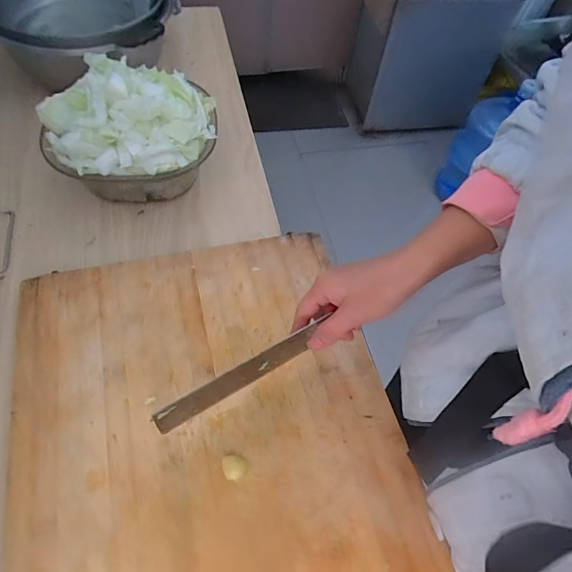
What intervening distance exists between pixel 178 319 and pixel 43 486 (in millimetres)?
193

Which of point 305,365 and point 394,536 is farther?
point 305,365

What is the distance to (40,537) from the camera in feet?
1.12

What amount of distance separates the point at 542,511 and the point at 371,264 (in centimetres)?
20.5

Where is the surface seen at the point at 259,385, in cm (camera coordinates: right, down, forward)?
(-2.8, 10.4, 42.4)

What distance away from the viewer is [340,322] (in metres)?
0.34

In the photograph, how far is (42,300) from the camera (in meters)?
0.45

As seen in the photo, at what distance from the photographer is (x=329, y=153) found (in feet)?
5.56

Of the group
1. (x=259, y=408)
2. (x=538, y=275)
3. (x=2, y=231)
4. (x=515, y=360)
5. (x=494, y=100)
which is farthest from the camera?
(x=494, y=100)

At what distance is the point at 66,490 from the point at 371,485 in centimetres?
27.5

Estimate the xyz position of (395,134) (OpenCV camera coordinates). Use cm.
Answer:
(47.3, -65.0, 175.0)

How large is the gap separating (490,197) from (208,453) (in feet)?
1.08

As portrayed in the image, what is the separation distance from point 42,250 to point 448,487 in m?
0.52

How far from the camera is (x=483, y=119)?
135.1cm

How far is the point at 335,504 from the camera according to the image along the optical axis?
37.2cm

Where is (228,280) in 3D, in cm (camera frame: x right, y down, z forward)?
(-6.9, -0.7, 48.6)

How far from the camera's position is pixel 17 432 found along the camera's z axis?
1.257ft

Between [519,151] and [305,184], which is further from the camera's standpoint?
[305,184]

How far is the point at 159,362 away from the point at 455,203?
0.32m

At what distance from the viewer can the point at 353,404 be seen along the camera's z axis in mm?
422

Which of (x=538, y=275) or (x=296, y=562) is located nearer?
(x=538, y=275)

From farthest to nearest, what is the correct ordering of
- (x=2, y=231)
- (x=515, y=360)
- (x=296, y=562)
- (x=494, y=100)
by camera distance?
(x=494, y=100) → (x=2, y=231) → (x=296, y=562) → (x=515, y=360)

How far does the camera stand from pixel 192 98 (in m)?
0.54
